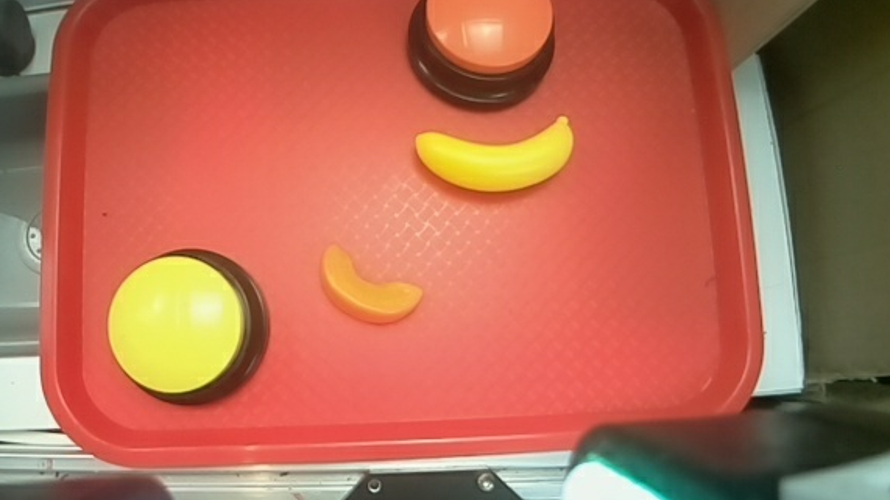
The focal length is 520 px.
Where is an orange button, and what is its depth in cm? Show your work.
Location: (483, 27)
Edge pixels: (424, 16), (552, 16)
Apparent size = 552 - 424 = 128 px
Real size ≈ 7.1 cm
Depth = focal length · real size / apparent size = 520 · 7.1 / 128 = 28.8 cm
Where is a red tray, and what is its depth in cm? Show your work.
Location: (225, 112)
Edge pixels: (43, 217), (744, 191)
Apparent size = √((744 - 43)² + (217 - 191)²) = 701 px
Real size ≈ 40.1 cm
Depth = focal length · real size / apparent size = 520 · 40.1 / 701 = 29.7 cm
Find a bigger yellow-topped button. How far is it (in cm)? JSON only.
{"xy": [181, 326], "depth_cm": 25.5}
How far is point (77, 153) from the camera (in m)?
0.293
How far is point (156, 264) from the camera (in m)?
0.260
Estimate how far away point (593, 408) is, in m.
0.289
